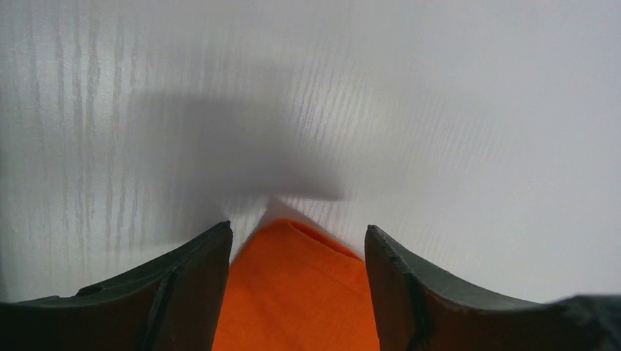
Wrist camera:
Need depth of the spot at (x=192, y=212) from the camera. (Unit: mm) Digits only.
141
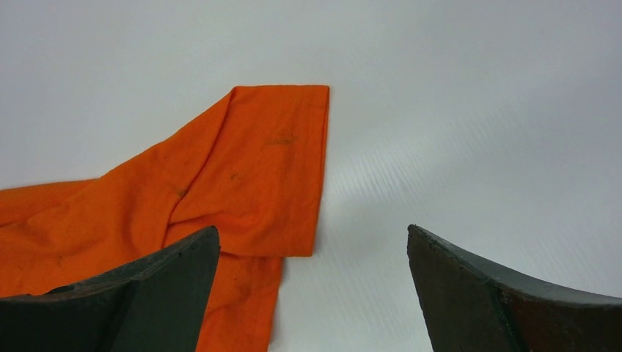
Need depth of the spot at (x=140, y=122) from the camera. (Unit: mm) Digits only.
288
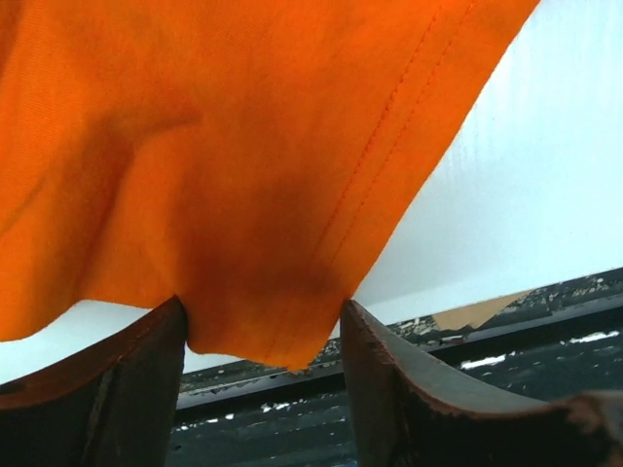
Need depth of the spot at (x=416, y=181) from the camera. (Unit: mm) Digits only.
126
